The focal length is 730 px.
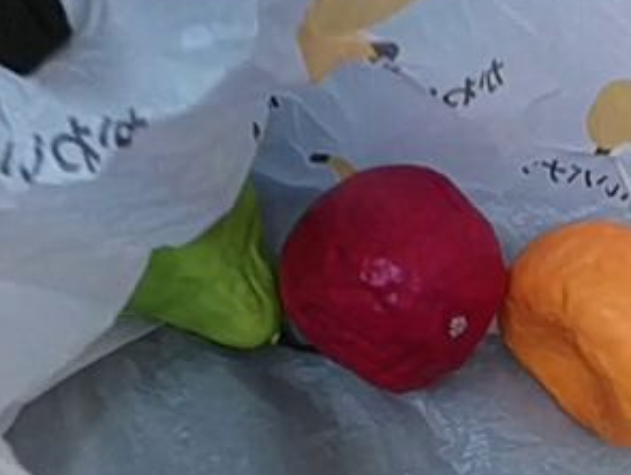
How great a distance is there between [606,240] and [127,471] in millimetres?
179

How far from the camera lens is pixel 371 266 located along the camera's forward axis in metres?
0.214

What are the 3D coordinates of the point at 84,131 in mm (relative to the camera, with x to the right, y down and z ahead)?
(-41, -19, 125)

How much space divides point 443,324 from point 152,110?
12.3 cm

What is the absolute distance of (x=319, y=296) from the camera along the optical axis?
0.718 ft

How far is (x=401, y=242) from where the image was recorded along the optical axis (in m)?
0.216

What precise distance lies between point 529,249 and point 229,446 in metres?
0.123

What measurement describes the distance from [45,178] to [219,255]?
10.4 centimetres

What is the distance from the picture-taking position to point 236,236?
236 millimetres

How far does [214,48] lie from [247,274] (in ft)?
0.412

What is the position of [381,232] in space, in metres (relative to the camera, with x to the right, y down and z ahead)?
(0.020, -0.002, 0.217)

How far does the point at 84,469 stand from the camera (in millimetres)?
236

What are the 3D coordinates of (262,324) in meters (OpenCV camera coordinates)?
(-0.018, 0.029, 0.246)

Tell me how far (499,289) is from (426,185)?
4.1 centimetres

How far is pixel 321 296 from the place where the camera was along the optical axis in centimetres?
21.8

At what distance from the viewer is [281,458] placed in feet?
0.800

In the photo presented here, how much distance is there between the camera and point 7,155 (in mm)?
124

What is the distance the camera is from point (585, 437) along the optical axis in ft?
0.833
